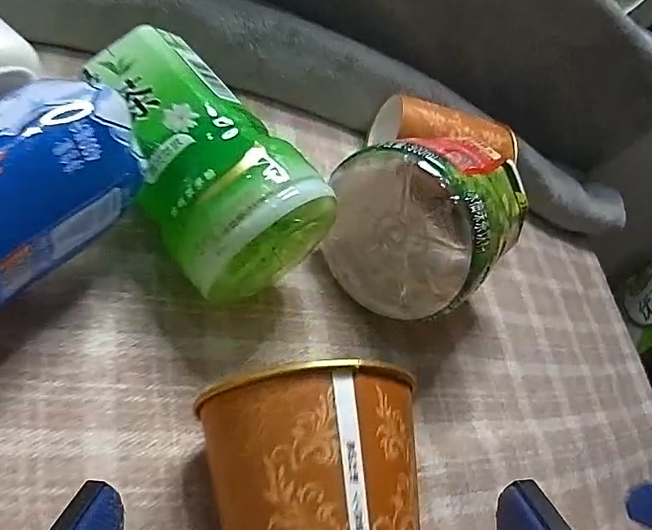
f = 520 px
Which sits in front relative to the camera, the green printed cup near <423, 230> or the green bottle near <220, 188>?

green bottle

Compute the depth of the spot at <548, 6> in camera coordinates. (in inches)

13.2

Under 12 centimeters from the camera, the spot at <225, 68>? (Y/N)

N.

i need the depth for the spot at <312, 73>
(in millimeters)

314

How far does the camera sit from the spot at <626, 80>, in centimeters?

40.0

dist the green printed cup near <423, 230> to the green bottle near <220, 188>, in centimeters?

8.8

